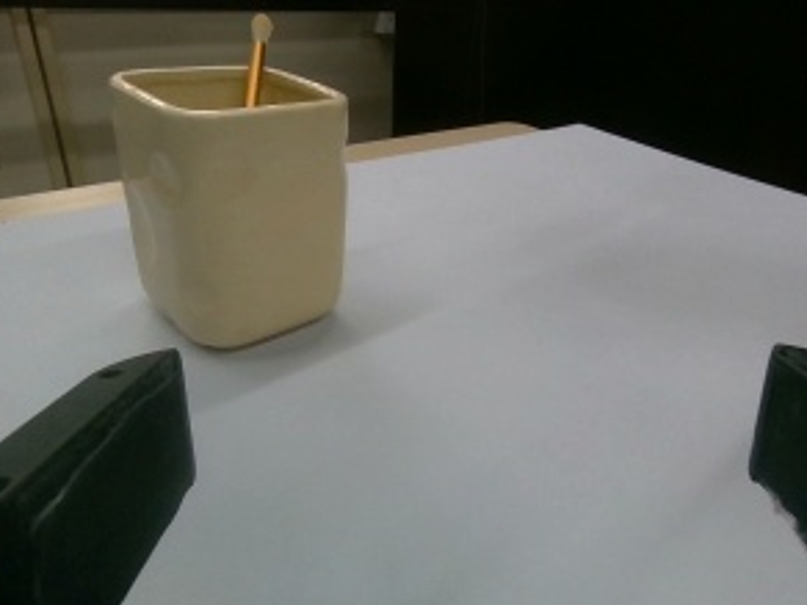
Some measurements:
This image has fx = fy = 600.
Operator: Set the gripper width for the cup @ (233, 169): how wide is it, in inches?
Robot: 4
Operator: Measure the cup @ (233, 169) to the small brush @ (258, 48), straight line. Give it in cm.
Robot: 10
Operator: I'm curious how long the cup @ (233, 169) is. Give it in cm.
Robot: 14
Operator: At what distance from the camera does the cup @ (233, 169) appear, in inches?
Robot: 9
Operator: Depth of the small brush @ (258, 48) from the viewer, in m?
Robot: 0.29
